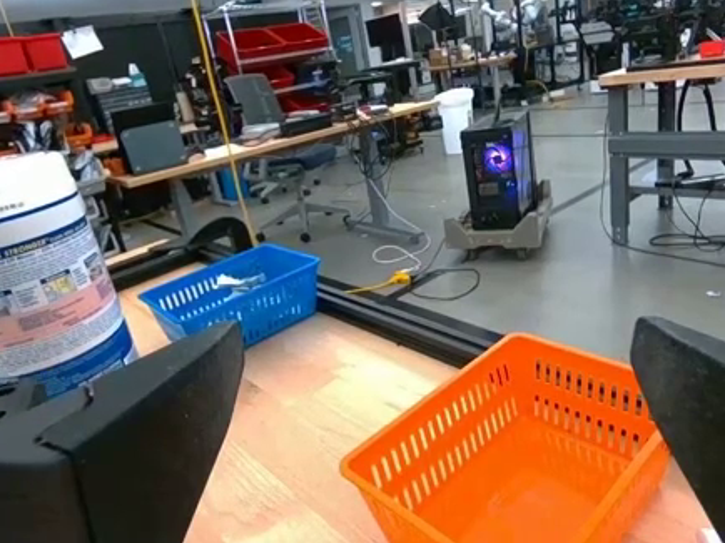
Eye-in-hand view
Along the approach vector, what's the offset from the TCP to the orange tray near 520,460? 16.0 cm.
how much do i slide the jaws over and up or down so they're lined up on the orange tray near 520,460 Right by 7.0 cm / down by 17.6 cm.
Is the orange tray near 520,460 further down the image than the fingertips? Yes.
